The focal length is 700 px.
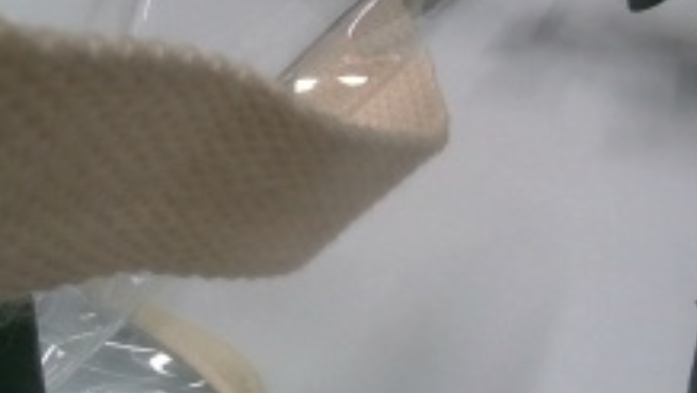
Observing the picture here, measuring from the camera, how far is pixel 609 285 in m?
0.259

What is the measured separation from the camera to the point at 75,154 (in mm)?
63

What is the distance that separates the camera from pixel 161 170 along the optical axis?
0.247 feet

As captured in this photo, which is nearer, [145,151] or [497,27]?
[145,151]

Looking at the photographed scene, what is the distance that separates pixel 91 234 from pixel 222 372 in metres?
0.114

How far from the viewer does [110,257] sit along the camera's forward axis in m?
0.079

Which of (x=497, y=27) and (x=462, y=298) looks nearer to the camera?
(x=462, y=298)

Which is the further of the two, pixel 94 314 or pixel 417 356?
pixel 417 356

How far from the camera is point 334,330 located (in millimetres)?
212

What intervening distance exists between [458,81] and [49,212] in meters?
0.323

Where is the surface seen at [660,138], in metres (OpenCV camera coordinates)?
(0.154, -0.027, 0.361)

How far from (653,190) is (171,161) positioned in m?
0.290

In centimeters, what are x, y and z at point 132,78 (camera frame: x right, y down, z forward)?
(-1.9, -1.0, 6.0)

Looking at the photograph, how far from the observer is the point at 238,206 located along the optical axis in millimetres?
92

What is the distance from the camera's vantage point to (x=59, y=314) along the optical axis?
7.01 inches

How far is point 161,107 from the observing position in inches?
2.53

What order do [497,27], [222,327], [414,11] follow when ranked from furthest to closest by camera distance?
[497,27] > [222,327] > [414,11]

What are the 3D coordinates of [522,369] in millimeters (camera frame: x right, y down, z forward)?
(54, 54, 215)

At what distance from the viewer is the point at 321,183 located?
99 millimetres

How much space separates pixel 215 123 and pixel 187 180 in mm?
10

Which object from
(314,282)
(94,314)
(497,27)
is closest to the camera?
(94,314)

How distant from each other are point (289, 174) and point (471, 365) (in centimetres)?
14.3

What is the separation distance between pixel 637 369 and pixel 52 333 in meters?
0.180
